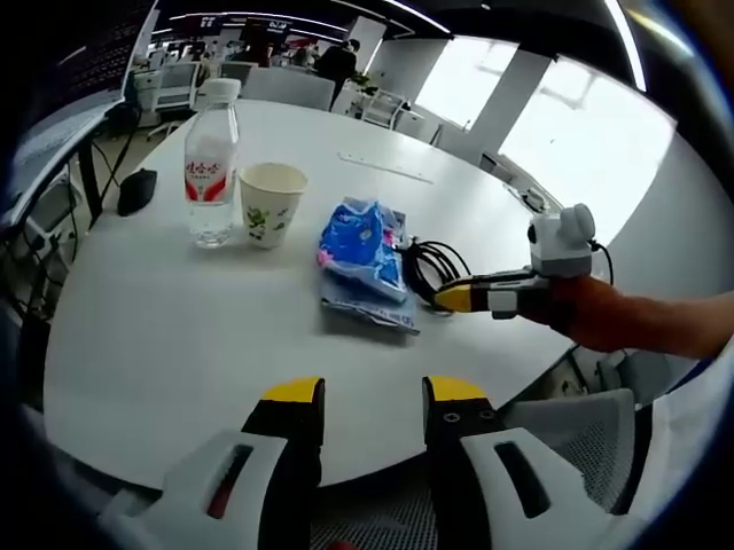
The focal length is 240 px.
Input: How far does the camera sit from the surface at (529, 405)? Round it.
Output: 0.22 metres
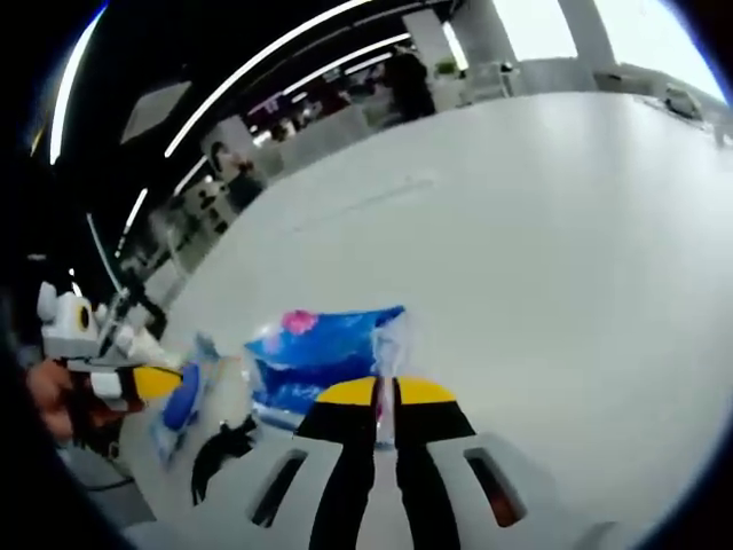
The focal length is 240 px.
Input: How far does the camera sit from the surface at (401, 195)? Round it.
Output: 0.34 metres
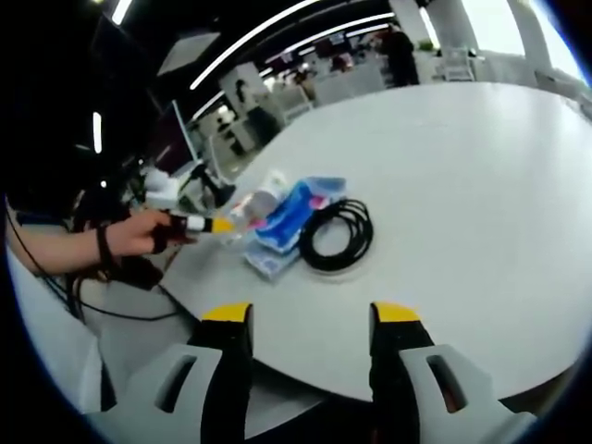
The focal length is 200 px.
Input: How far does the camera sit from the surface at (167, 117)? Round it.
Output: 0.50 metres
